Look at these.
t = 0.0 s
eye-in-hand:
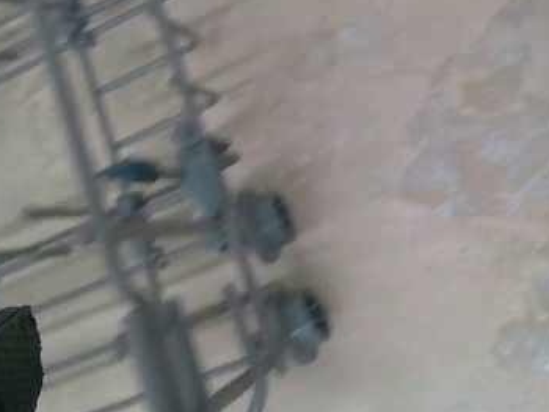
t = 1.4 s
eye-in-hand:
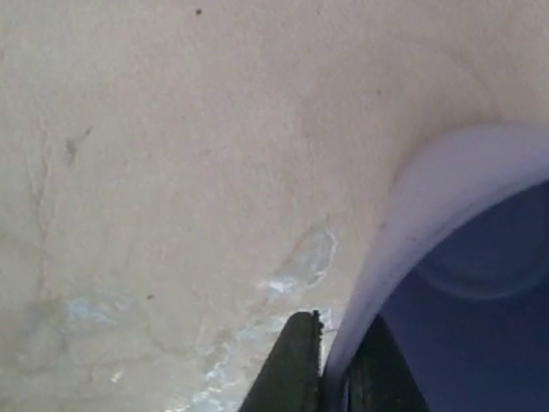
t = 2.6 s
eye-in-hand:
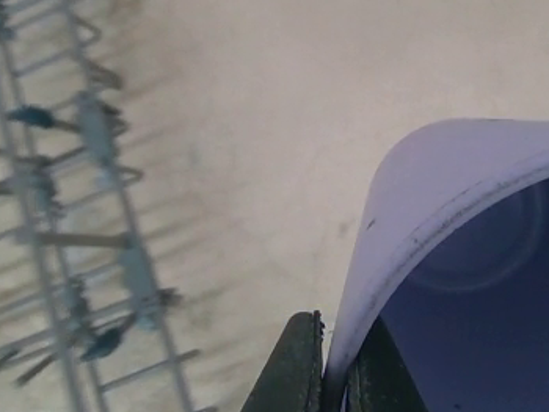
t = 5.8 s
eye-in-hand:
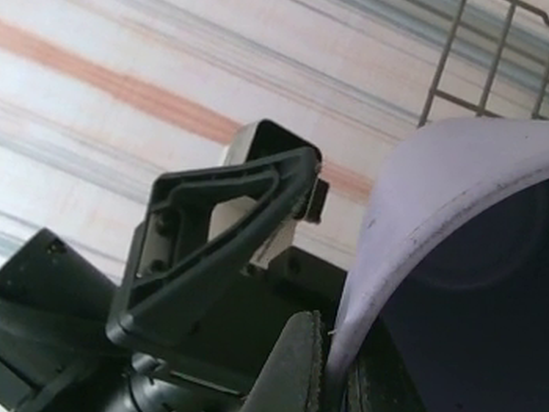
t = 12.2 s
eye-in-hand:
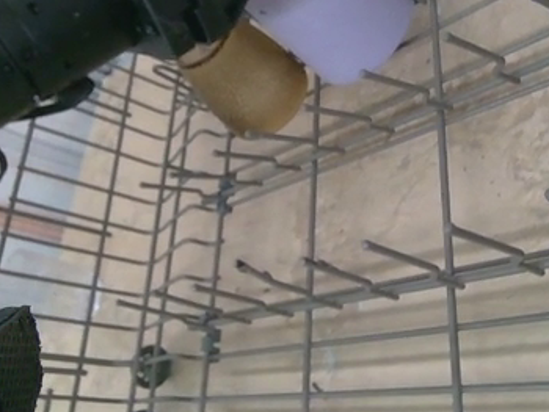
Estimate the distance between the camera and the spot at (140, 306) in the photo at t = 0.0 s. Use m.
0.16 meters
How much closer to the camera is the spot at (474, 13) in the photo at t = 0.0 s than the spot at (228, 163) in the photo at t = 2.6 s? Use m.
0.10 meters
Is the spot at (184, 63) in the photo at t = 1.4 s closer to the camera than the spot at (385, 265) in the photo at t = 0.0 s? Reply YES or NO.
YES
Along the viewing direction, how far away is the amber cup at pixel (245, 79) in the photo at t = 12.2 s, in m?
0.41 meters
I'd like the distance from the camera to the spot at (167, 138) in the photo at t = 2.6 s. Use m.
0.38 meters
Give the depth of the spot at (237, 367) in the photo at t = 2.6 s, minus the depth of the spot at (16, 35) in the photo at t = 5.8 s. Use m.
-0.40 meters
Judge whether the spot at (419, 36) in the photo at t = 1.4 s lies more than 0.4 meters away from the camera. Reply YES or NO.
NO
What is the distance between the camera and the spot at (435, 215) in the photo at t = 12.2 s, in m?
0.38 meters
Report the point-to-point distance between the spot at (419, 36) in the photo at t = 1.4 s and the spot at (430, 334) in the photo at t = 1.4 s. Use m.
0.09 meters
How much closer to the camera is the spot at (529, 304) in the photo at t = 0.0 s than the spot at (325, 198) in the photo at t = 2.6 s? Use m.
0.09 meters
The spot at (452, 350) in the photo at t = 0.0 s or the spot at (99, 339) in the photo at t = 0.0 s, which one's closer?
the spot at (452, 350) in the photo at t = 0.0 s
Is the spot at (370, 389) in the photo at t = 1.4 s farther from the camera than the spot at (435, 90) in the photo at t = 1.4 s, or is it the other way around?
the spot at (435, 90) in the photo at t = 1.4 s
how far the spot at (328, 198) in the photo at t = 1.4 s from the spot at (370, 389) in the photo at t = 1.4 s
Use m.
0.14 meters
